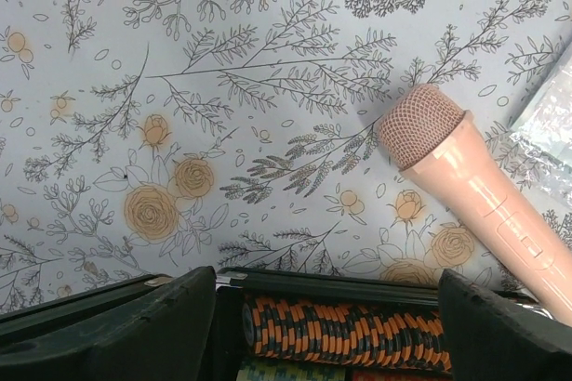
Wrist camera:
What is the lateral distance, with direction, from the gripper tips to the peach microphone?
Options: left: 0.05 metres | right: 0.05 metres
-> right: 0.05 metres
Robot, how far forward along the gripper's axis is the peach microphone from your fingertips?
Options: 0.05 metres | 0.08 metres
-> 0.08 metres
